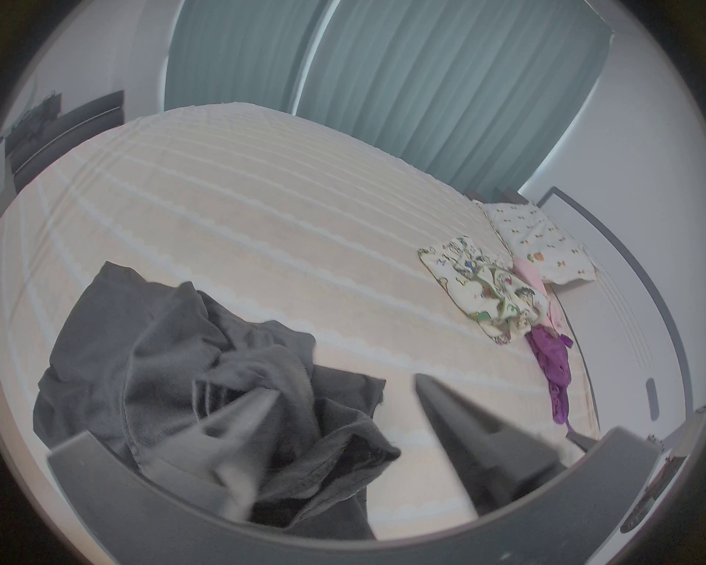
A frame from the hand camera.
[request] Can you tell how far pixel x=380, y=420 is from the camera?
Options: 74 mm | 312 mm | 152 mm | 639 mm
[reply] 152 mm
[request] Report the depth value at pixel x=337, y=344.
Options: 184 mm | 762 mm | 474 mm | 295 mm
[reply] 184 mm
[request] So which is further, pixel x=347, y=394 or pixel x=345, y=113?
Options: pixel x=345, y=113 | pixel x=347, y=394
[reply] pixel x=345, y=113
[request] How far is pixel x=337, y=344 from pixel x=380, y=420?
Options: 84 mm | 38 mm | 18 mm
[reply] 84 mm
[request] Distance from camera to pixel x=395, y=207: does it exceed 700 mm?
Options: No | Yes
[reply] No
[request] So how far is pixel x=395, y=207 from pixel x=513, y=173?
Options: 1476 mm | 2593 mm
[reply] 1476 mm
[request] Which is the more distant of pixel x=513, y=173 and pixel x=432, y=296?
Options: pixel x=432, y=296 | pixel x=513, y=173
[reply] pixel x=513, y=173
